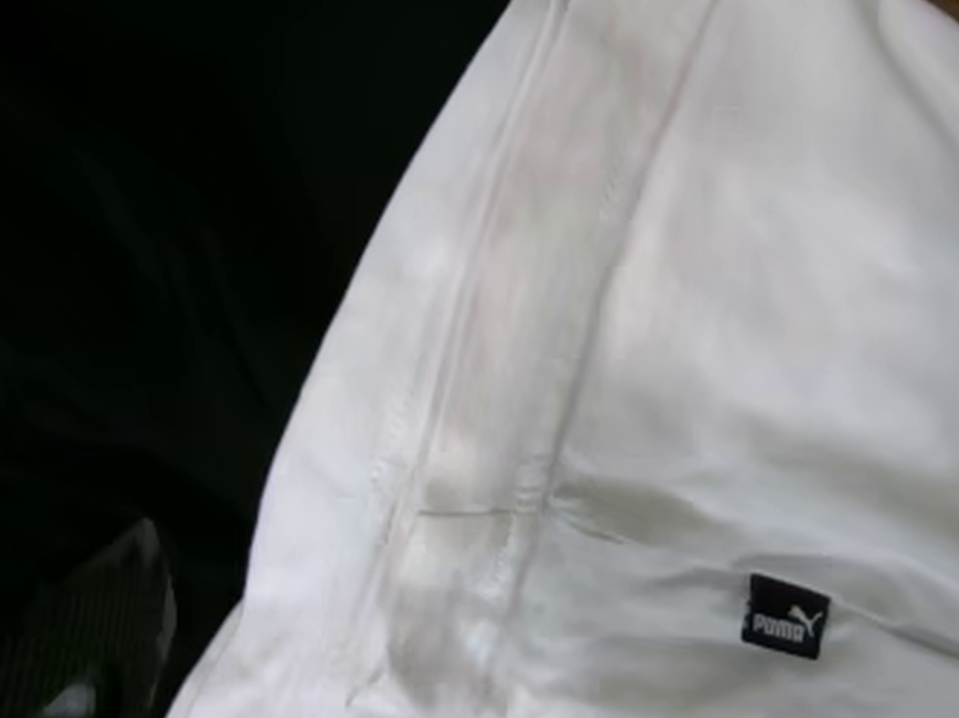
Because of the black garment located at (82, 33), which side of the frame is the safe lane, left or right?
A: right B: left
A
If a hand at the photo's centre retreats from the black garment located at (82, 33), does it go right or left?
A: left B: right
B
